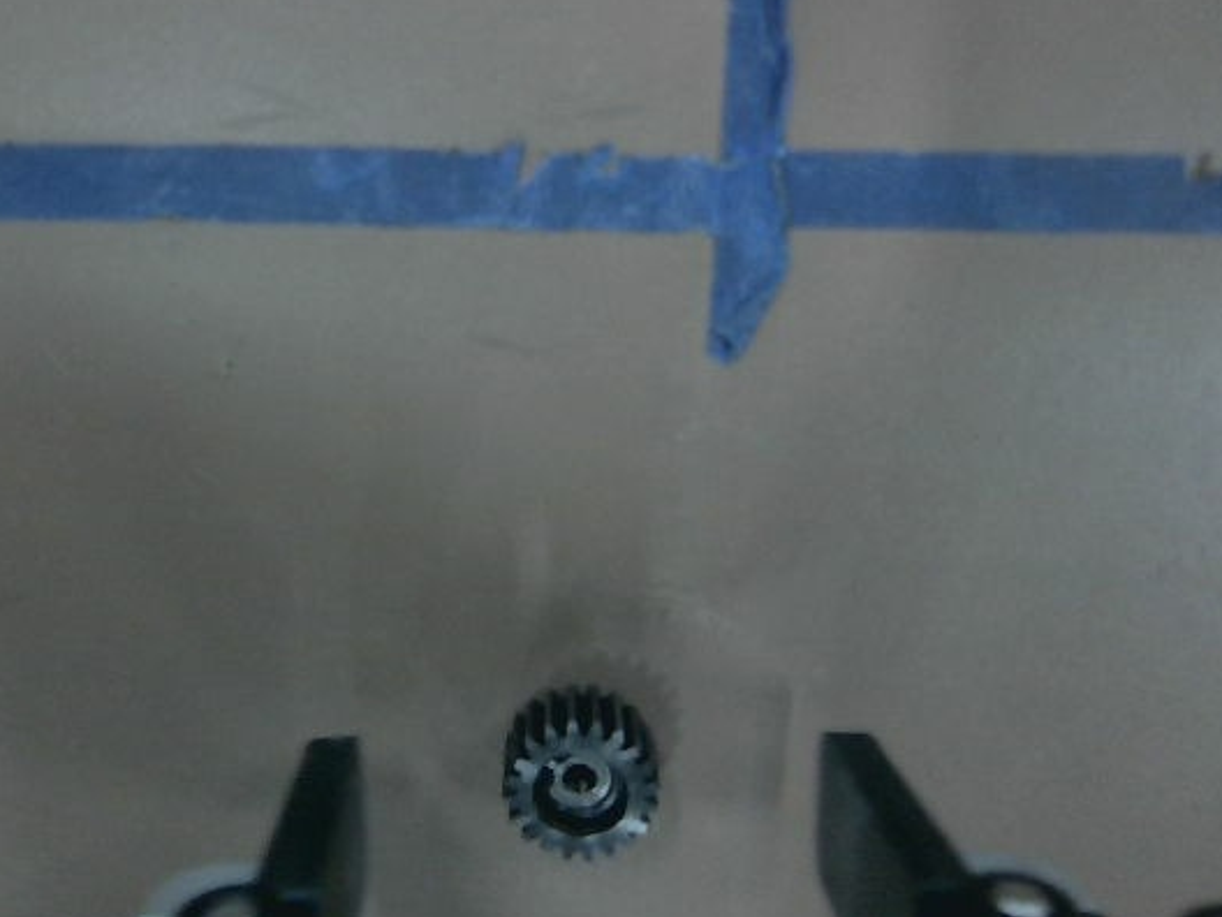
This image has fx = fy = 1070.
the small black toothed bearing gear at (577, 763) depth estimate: 15.1 centimeters
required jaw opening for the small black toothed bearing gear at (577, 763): 2.2 centimeters
